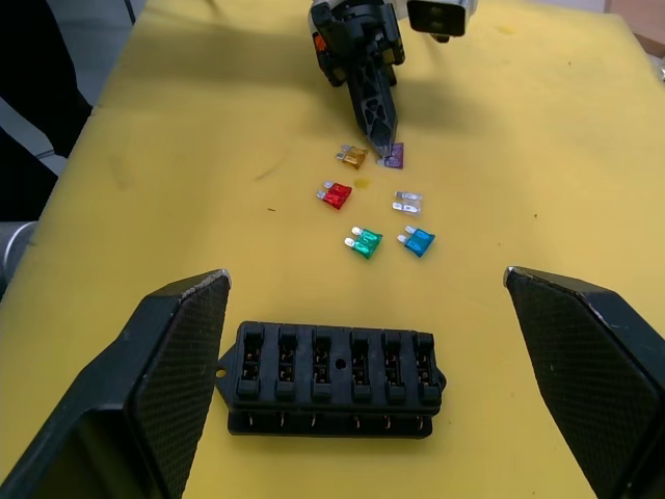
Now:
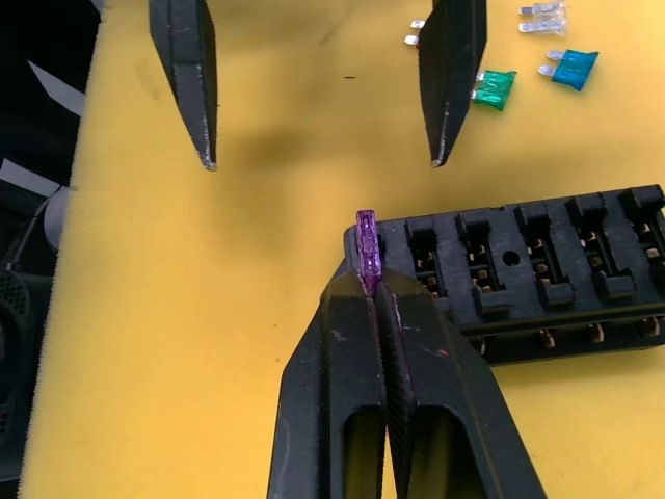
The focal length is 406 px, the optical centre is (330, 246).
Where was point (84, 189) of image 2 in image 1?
[40, 246]
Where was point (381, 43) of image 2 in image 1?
[300, 190]
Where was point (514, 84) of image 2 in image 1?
[380, 243]
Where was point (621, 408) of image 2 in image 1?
[395, 477]
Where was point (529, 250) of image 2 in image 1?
[354, 360]
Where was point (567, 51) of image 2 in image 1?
[417, 229]
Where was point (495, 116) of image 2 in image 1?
[363, 262]
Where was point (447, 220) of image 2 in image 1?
[307, 331]
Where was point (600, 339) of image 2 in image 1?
[387, 426]
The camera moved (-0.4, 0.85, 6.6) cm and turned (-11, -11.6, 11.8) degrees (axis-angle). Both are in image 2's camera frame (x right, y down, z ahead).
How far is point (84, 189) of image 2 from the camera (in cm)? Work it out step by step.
In image 1: (40, 246)
Lens distortion: small
Corrected for the turn = (40, 246) rotated by (11, 11.6, -11.8) degrees = (146, 218)
Shift in x = 146 - 84 = 62 px
Pixels from centre = 146 - 330 = -184 px
Depth = (focal length * move right - pixels from centre * move ahead) / shift = (406 * (-0.4) - (-184) * 6.6) / 62 = (-162.4 - (-1214.4)) / 62 = 1052 / 62 = 17.0 cm
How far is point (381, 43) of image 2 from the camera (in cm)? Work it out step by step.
In image 1: (300, 190)
Lens distortion: small
Corrected for the turn = (300, 190) rotated by (11, 11.6, -11.8) degrees = (363, 107)
Shift in y = 107 - 43 = 64 px
Pixels from centre = 107 - 246 = -139 px
Depth = (focal length * move down - pixels from centre * move ahead) / shift = (406 * 0.85 - (-139) * 6.6) / 64 = (345.1 - (-917.4)) / 64 = 1262.5 / 64 = 19.7 cm
